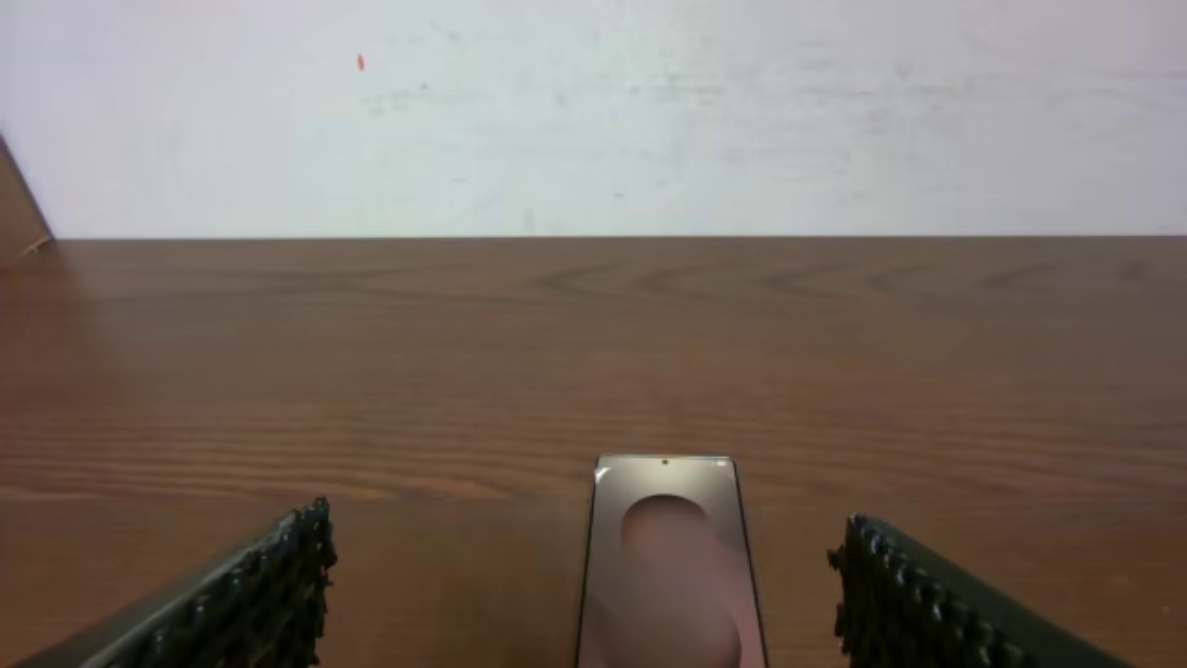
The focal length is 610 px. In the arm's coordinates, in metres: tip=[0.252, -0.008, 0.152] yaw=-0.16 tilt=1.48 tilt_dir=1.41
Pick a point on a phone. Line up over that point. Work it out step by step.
Phone: pixel (670, 592)
Where the gripper would land: below the image
Gap right in the image ≈ 0.033 m
Gap up in the image ≈ 0.108 m
Image right, in the arm's axes = (cos(yaw), sin(yaw)) = (cos(-0.16), sin(-0.16)) = (0.987, -0.159)
Image up, in the arm's axes = (-sin(yaw), cos(yaw)) = (0.159, 0.987)
Move = gap right × image right + gap up × image up = 0.033 × (0.987, -0.159) + 0.108 × (0.159, 0.987) = (0.050, 0.101) m
New position = tip + move = (0.252, -0.008) + (0.050, 0.101) = (0.302, 0.093) m
Length of the move = √(0.050² + 0.101²) = 0.113 m
Lined up before the move (within 0.02 m)? 0.113 ≥ 0.02, so no
